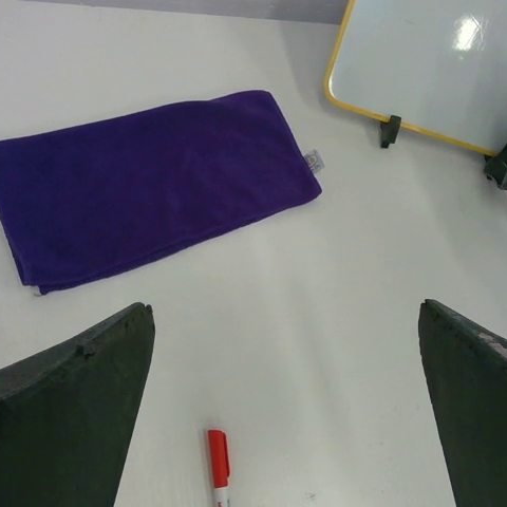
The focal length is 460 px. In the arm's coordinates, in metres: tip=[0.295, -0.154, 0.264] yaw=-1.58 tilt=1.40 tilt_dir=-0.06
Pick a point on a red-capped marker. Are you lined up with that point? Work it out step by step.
Red-capped marker: pixel (216, 435)
Where the gripper would land if lowered vertically: (202, 428)
Gap right in the picture ≈ 0.009 m
Gap up in the picture ≈ -0.006 m
Picture right, in the arm's axes = (cos(yaw), sin(yaw)) = (cos(-1.58), sin(-1.58)) = (-0.009, -1.000)
Picture up, in the arm's axes = (-sin(yaw), cos(yaw)) = (1.000, -0.009)
Move = gap right × picture right + gap up × picture up = 0.009 × (-0.009, -1.000) + (-0.006) × (1.000, -0.009) = (-0.006, -0.009) m
Goal = tip + move = (0.295, -0.154) + (-0.006, -0.009) = (0.289, -0.163) m
Distance to move = √((-0.006)² + (-0.009)²) = 0.011 m
Lined up (within 0.02 m)? 0.011 < 0.02, so yes
